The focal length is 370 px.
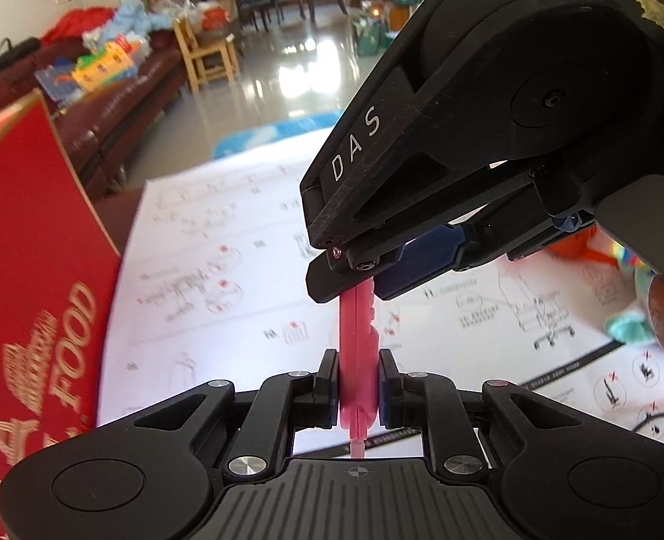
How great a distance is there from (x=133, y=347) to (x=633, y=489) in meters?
0.351

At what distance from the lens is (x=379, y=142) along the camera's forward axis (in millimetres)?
64

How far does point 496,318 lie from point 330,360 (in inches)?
7.71

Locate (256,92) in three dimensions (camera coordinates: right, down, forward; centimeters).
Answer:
(-50.5, -114.7, 215.1)

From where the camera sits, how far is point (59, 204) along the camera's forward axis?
26.4 centimetres

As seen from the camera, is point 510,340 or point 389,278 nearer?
point 389,278

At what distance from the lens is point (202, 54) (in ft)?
7.080

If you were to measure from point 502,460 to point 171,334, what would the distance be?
29.6 cm

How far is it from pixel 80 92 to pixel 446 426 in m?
2.252

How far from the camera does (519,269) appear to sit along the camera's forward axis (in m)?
0.299

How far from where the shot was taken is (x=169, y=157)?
5.447 ft

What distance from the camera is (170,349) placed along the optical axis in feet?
0.956

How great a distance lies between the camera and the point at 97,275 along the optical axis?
322 millimetres

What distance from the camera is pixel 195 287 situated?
337 millimetres

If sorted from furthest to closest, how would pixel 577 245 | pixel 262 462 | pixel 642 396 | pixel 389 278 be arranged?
pixel 577 245, pixel 642 396, pixel 389 278, pixel 262 462

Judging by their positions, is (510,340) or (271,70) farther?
(271,70)

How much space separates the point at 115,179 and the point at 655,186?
5.903 ft

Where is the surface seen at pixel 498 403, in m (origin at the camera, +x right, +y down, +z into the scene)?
(0.040, 0.032, 0.078)

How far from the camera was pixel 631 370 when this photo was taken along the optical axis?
21.1 centimetres

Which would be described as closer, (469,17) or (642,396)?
(469,17)

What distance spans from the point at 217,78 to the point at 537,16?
292.7 centimetres

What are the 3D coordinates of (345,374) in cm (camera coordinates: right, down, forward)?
(0.4, 3.5, 12.0)

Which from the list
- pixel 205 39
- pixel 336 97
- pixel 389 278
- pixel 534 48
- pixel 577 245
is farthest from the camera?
pixel 205 39
